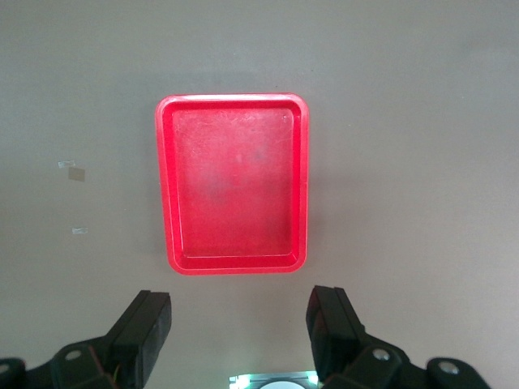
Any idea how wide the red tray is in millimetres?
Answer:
263 mm
